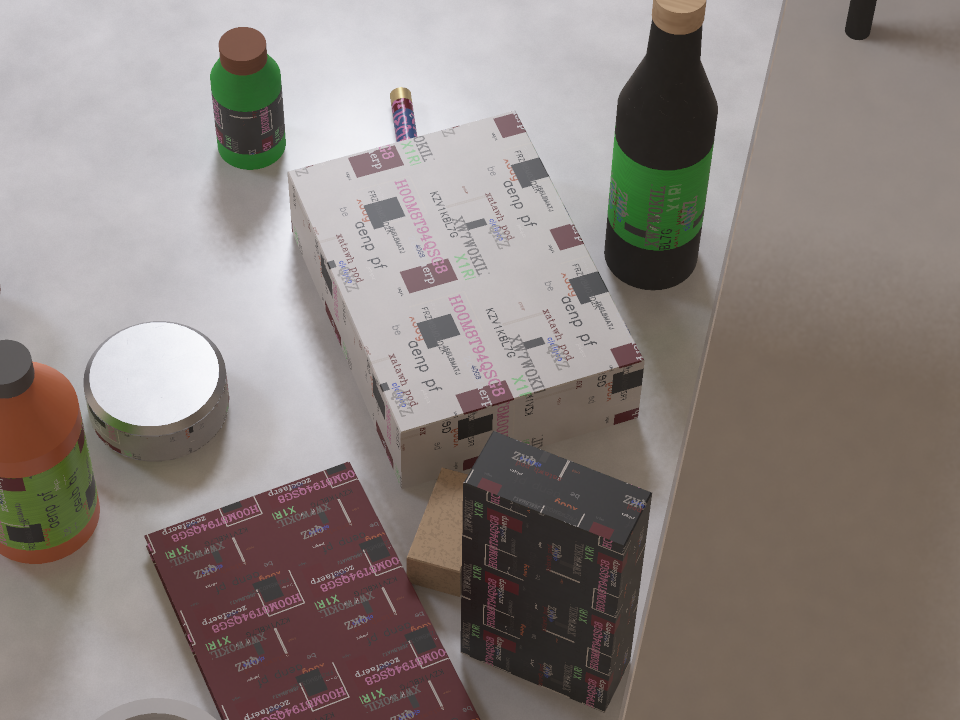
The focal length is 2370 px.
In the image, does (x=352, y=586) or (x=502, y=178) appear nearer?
(x=352, y=586)

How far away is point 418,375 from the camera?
1.387m

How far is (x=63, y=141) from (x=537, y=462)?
51.0 centimetres

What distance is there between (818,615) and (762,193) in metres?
0.507

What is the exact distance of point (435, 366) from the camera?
4.565 ft

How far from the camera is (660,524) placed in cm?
139.9

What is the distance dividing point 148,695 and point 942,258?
131.2cm

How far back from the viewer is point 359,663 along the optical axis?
1327 mm

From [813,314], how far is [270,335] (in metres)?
1.014

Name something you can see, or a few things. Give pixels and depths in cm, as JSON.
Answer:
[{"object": "can", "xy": [156, 391], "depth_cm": 140.8}]

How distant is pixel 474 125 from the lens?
1.505 metres

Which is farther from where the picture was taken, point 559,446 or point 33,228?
point 33,228

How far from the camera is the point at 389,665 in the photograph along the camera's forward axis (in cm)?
132.6

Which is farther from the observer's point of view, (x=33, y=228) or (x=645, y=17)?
(x=645, y=17)

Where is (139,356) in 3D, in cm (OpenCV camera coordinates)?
(-20.4, -0.2, 142.3)

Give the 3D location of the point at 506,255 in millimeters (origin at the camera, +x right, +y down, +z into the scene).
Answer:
(16, -63, 1442)

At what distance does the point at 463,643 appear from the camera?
4.379 ft

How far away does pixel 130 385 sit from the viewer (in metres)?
1.410
